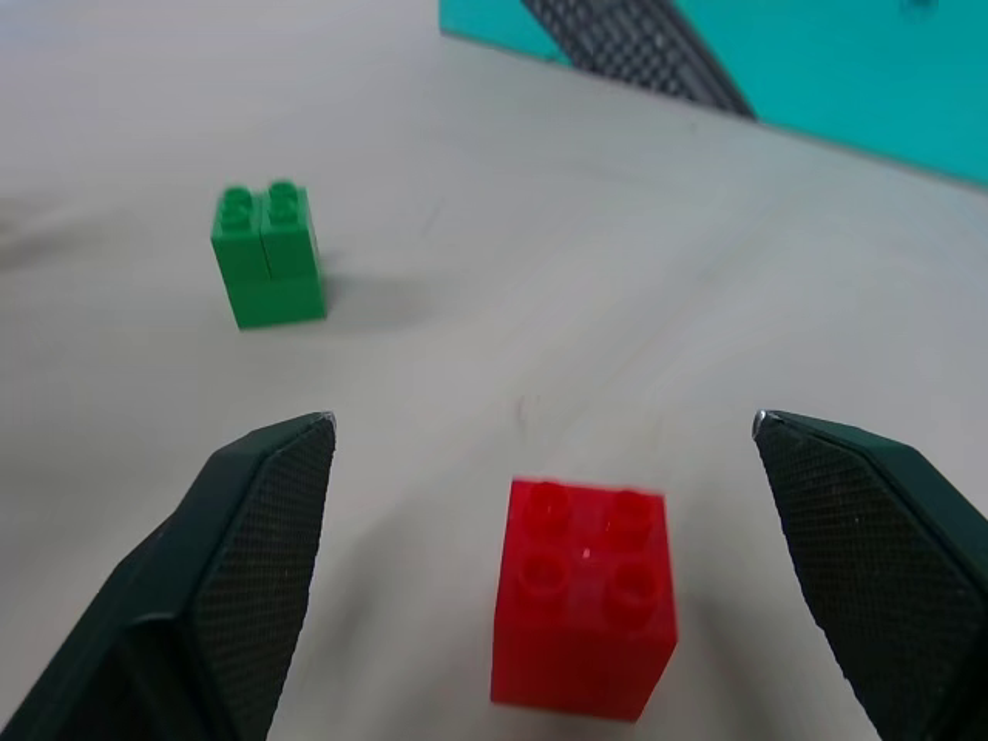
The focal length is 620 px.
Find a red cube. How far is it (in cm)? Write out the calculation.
Position in the image: (584, 596)
Edge pixels: (499, 589), (675, 611)
Size in the image = √((675 - 499)² + (611 - 589)²) = 177 px
Actual size ≈ 2.8 cm
Depth = focal length · actual size / size in the image = 620 · 2.8 / 177 = 9.8 cm
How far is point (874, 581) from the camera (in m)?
0.071
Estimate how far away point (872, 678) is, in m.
0.072
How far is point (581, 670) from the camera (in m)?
0.102
